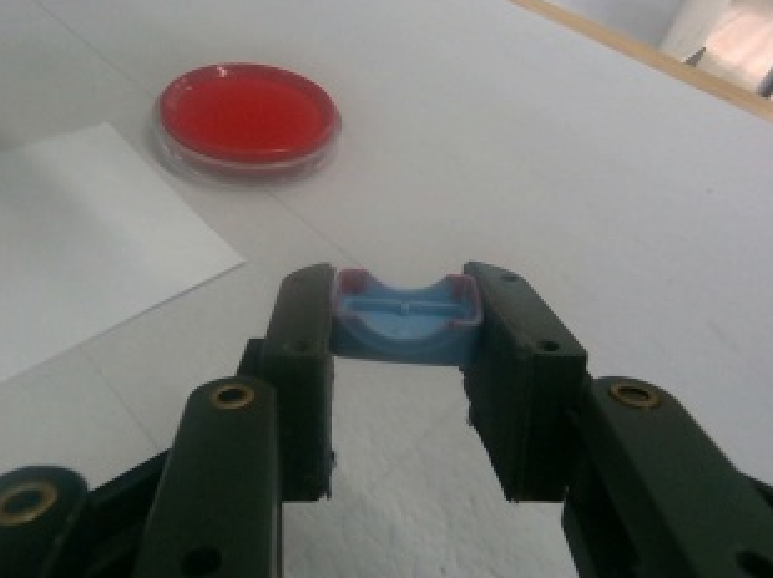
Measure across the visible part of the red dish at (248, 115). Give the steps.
Physical size ≈ 7.4 cm
Edge pixels: (158, 119), (337, 119)
Size in pixels = 337 - 158 = 179 px
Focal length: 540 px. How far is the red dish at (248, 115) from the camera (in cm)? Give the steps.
Depth = focal length * physical size / size in pixels = 540 * 7.4 / 179 = 22.3 cm
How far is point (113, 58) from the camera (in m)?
0.275
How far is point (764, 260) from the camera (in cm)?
23.5
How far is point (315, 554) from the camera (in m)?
0.131
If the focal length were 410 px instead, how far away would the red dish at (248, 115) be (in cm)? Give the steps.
Depth = focal length * physical size / size in pixels = 410 * 7.4 / 179 = 16.9 cm
